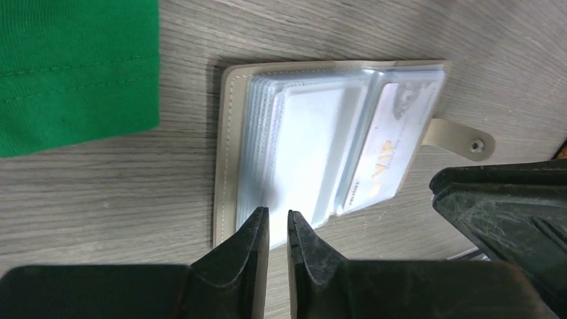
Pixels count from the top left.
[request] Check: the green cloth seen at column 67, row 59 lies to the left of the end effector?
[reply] yes
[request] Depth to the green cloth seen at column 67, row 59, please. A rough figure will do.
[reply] around 83 mm
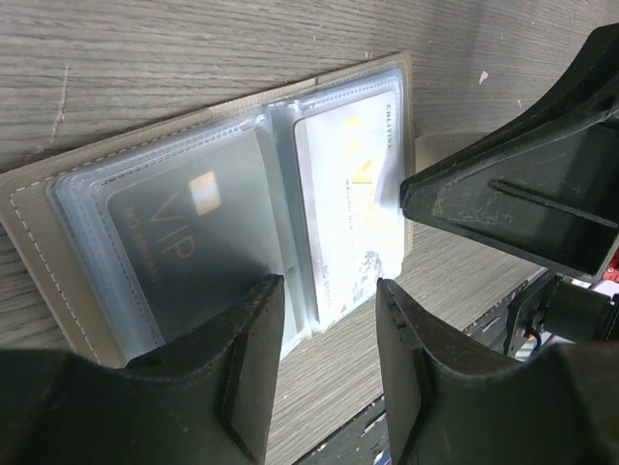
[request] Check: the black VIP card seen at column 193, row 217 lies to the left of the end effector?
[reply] yes
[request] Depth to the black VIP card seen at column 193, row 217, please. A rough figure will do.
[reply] around 126 mm
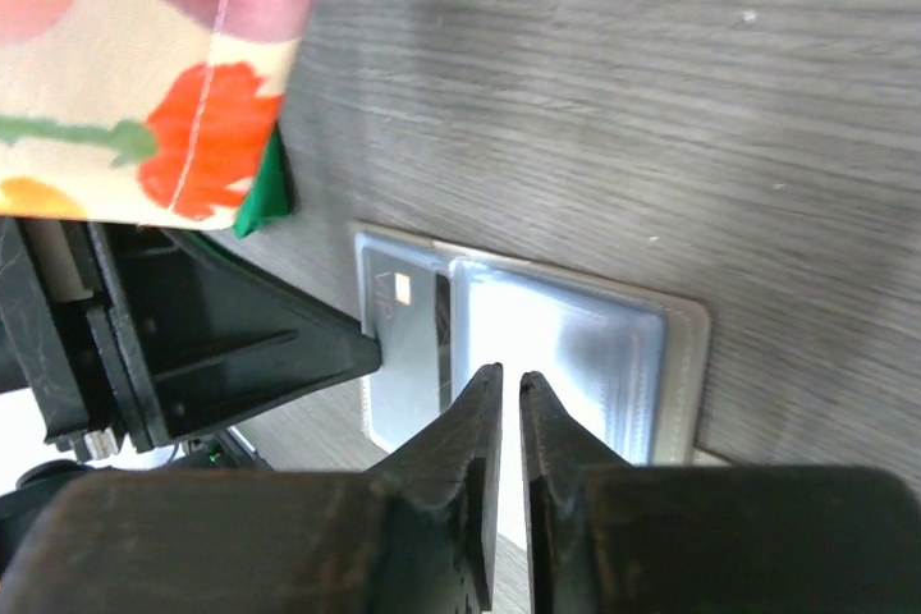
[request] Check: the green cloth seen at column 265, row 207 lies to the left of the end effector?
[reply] yes
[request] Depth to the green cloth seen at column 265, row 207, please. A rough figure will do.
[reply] around 255 mm
